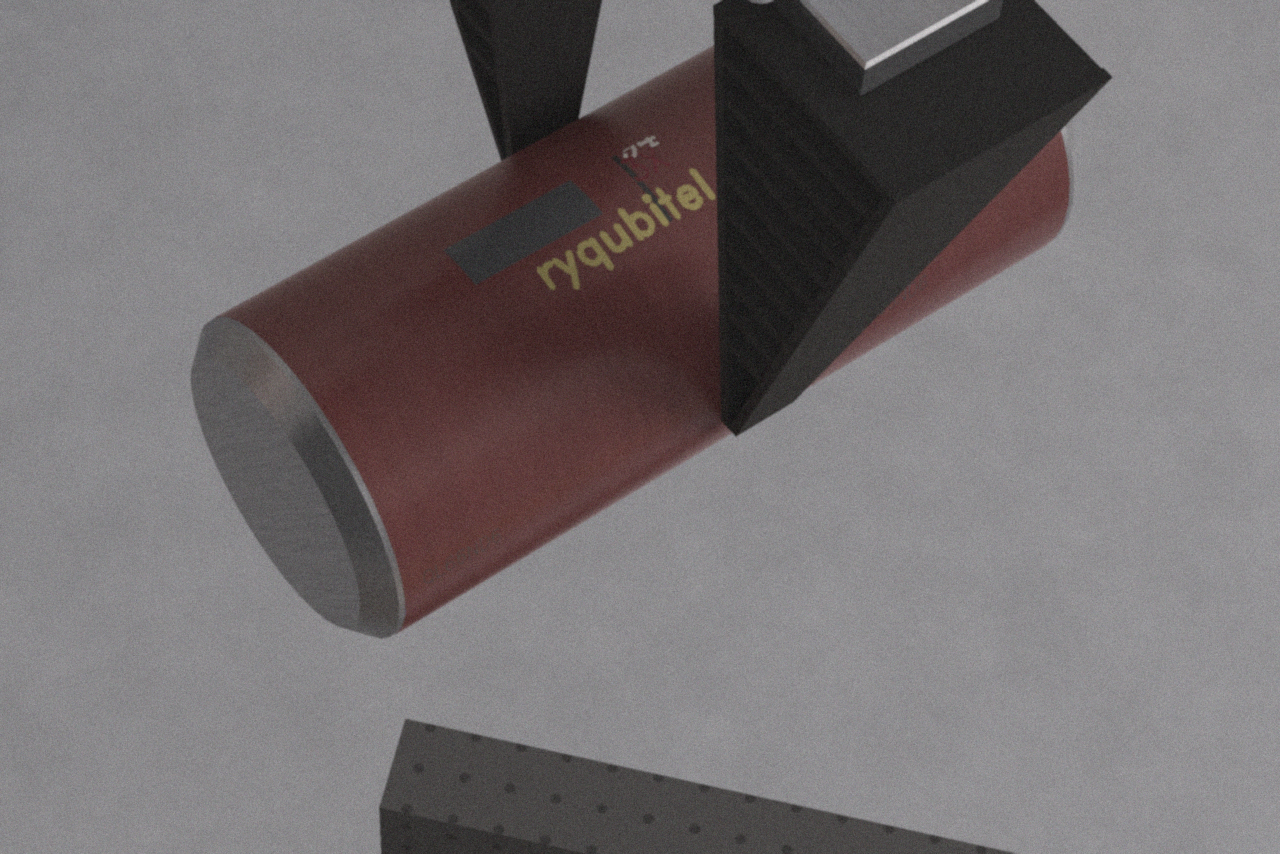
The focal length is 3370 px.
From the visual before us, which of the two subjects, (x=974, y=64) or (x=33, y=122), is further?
(x=33, y=122)

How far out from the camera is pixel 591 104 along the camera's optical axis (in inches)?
86.85

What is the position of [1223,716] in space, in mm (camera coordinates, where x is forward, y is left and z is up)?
(1981, -343, -170)

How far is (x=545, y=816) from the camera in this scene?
654mm

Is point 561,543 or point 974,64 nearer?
point 974,64

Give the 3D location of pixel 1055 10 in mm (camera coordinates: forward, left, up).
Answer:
(2268, -279, 280)

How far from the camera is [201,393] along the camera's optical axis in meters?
0.496

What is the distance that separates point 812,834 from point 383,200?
1.531 m

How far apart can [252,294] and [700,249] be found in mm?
1643

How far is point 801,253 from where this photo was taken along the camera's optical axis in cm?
43.3

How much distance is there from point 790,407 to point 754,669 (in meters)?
0.187

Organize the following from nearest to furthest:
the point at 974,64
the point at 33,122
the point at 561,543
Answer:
the point at 974,64
the point at 561,543
the point at 33,122

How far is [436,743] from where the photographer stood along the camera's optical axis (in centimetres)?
66.2

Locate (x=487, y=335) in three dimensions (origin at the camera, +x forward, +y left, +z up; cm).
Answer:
(47.7, 2.2, 1.3)

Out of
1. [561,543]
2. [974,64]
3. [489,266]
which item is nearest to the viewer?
[974,64]

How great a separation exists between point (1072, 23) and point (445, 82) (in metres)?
0.423

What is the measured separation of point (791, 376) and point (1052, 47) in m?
0.083

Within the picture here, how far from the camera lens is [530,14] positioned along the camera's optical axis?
1.607ft

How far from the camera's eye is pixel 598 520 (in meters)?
2.034

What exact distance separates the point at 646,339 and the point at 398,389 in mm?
38

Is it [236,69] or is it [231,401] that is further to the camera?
[236,69]

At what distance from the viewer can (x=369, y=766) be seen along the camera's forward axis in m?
1.938

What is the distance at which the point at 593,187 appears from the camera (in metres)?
0.490
